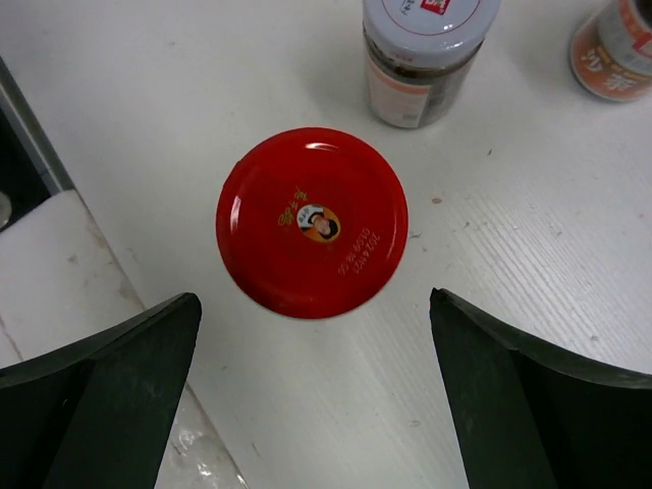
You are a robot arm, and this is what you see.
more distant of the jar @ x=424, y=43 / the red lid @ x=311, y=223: The jar
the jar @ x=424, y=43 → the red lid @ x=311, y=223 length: 10 cm
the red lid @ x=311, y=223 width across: 6 cm
